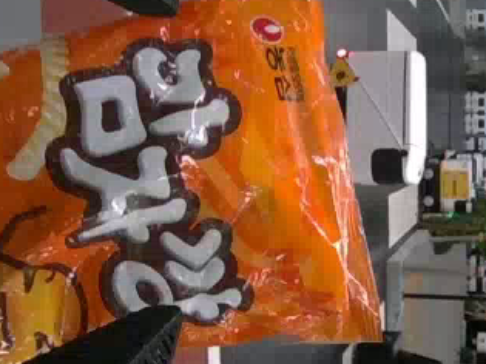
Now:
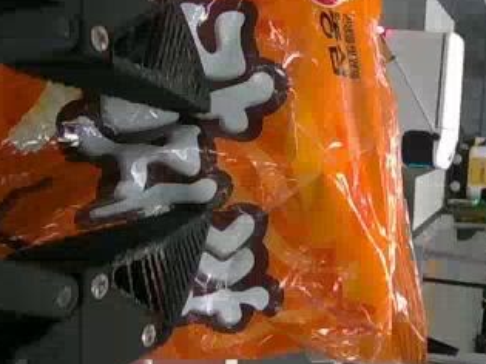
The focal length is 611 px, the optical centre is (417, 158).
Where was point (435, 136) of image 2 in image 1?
[403, 152]
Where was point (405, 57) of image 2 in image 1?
[368, 78]
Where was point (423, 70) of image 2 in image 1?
[388, 88]
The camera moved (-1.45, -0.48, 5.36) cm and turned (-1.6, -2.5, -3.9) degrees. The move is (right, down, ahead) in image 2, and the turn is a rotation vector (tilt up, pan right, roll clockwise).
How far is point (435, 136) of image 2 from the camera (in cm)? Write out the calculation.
Same point in image 1: (403, 152)
Lens distortion: small
Corrected for the turn = (403, 152) rotated by (1.6, 2.5, 3.9) degrees = (431, 135)
Shift in x = 431 - 435 = -4 px, too small to triangulate
Estimated depth: about 310.6 cm
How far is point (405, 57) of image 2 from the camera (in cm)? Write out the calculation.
Same point in image 1: (368, 78)
Lens distortion: small
Corrected for the turn = (368, 78) rotated by (1.6, 2.5, 3.9) degrees = (401, 59)
Shift in x = 401 - 405 = -4 px, too small to triangulate
Estimated depth: about 328.6 cm
